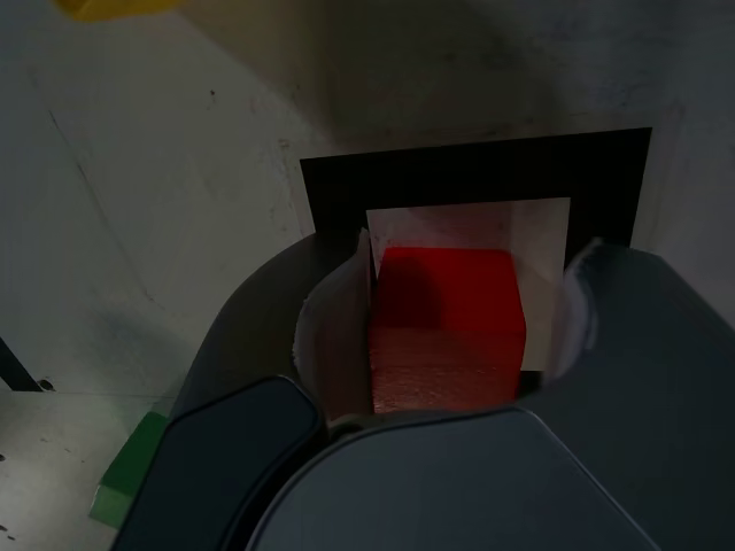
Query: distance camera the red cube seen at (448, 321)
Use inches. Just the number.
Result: 4.6
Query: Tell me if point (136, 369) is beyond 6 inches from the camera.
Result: Yes.
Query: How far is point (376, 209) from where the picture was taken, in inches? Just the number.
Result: 5.6
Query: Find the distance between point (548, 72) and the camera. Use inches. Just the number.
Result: 4.4
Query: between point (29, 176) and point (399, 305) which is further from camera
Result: point (29, 176)
